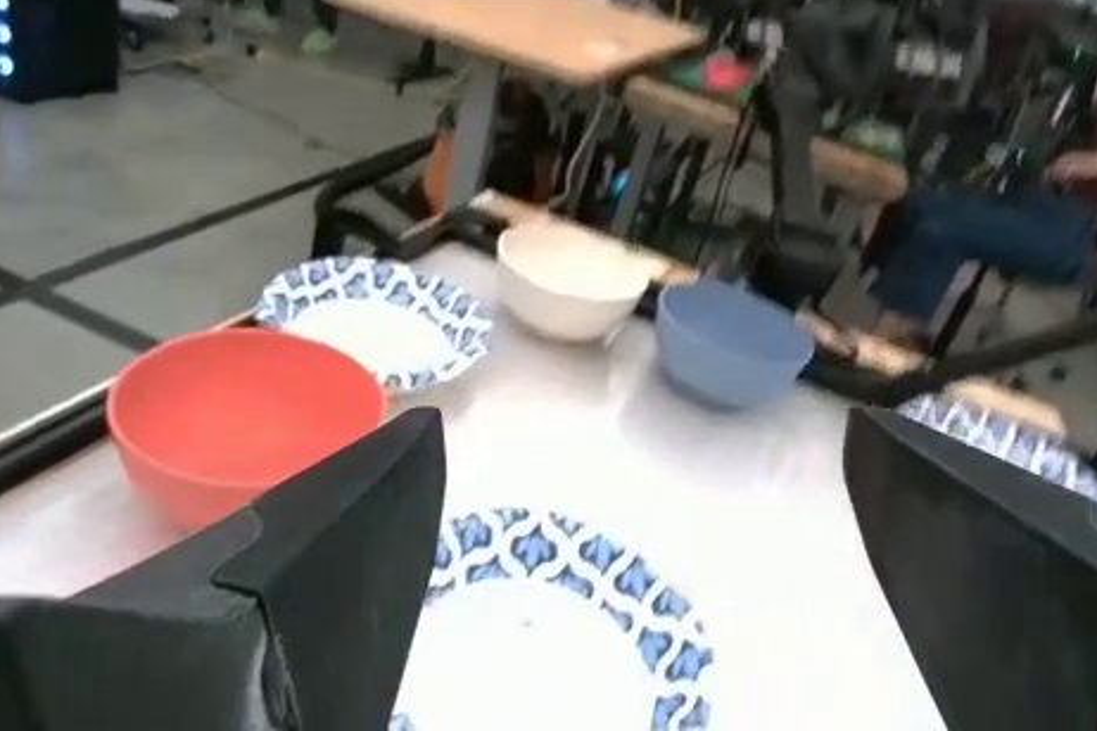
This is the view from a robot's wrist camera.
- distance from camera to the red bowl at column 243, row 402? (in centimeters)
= 50.1
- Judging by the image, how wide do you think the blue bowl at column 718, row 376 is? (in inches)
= 5.2
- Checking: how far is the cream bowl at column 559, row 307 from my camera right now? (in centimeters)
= 73.3
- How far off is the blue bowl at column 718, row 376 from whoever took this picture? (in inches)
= 27.2
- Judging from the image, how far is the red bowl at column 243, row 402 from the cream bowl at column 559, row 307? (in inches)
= 12.4
